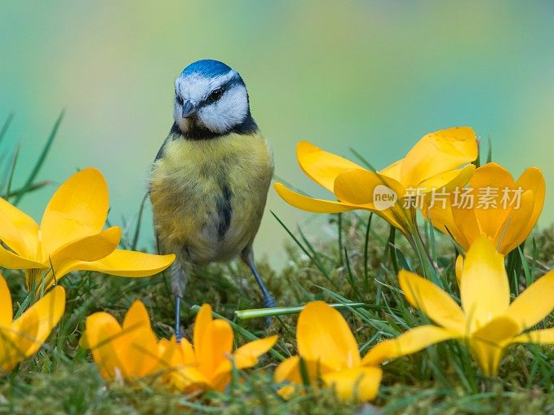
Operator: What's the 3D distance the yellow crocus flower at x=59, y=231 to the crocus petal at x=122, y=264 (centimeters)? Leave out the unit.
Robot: 1.9
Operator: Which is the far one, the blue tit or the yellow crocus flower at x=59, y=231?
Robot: blue tit
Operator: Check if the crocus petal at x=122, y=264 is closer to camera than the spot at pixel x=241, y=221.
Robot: yep
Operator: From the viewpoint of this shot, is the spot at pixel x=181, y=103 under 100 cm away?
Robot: yep
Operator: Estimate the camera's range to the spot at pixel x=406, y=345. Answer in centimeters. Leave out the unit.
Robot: 28.5
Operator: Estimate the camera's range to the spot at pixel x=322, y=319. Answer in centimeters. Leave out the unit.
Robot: 30.0
